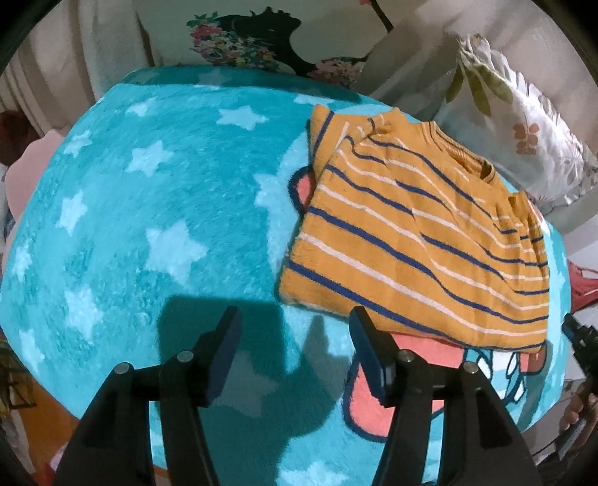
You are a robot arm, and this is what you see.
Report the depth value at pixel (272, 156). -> roughly 0.215 m
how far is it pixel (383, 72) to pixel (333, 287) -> roughly 0.371 m
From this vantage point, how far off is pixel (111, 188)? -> roughly 0.175 m
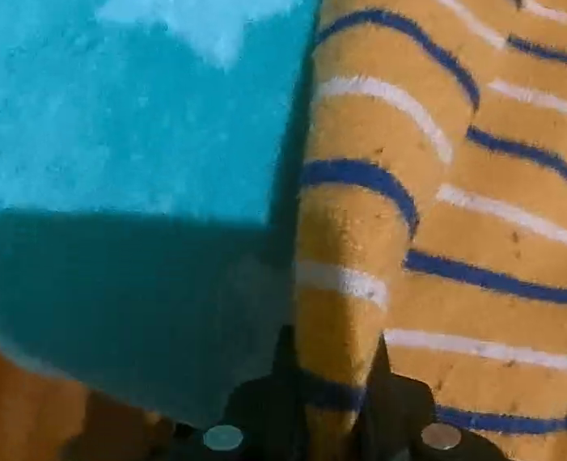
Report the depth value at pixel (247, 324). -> roughly 0.131 m
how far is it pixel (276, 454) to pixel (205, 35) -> roughly 0.114 m
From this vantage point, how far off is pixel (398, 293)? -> roughly 0.127 m
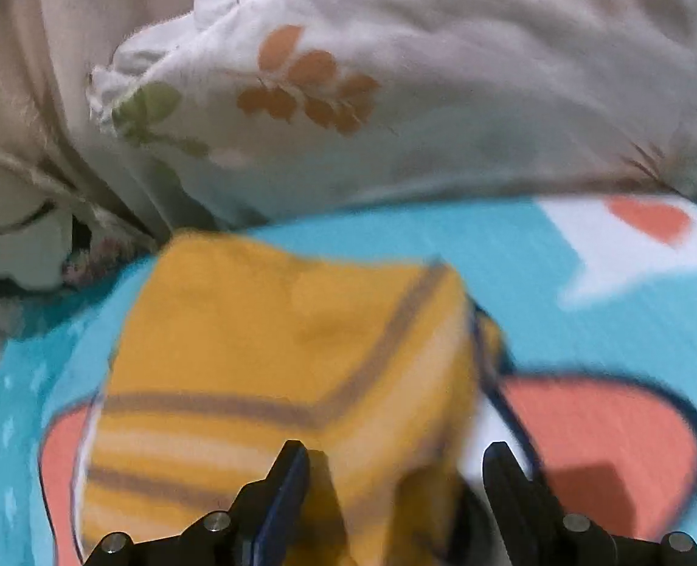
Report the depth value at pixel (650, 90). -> roughly 0.137 m
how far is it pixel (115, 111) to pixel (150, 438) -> roughly 0.229 m
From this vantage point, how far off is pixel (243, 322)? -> roughly 0.171 m
